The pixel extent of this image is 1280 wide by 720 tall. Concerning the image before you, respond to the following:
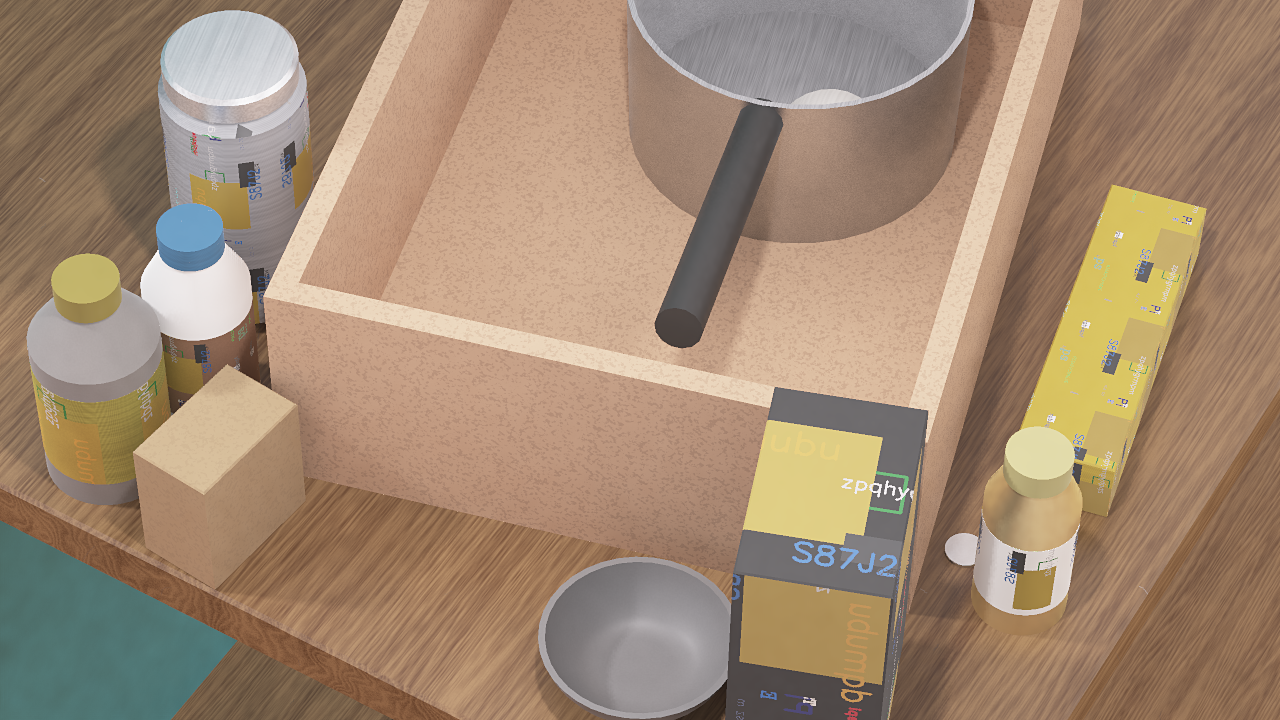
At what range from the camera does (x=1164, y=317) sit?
1746 millimetres

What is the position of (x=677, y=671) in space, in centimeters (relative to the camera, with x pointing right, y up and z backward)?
(1.7, -13.8, -164.2)

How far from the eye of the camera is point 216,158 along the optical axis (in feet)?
5.541

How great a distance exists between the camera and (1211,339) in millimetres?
1783

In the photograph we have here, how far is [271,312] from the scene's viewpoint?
5.372 ft

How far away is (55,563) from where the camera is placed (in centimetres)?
236.0

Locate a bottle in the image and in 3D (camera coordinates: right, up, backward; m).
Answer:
(199,301), at (-0.198, 0.026, -1.667)

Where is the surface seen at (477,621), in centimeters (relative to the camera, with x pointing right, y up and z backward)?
(-7.3, -11.8, -166.4)

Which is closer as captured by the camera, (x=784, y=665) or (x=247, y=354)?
(x=784, y=665)

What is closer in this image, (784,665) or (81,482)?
(784,665)

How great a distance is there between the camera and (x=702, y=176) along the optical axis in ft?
5.910

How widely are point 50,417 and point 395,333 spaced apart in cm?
17.0

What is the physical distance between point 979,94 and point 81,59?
46.1cm

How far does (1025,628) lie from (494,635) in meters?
0.238

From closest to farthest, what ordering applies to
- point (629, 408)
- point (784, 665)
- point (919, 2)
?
point (784, 665) < point (629, 408) < point (919, 2)

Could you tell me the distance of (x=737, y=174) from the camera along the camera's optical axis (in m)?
1.701

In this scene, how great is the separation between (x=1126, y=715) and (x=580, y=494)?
104.5cm

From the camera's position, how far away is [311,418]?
1.685 m
